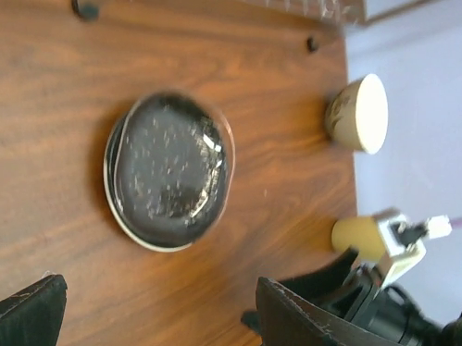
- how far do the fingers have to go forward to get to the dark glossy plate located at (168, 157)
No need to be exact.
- About 204 millimetres
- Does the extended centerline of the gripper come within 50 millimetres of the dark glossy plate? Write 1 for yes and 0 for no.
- 0
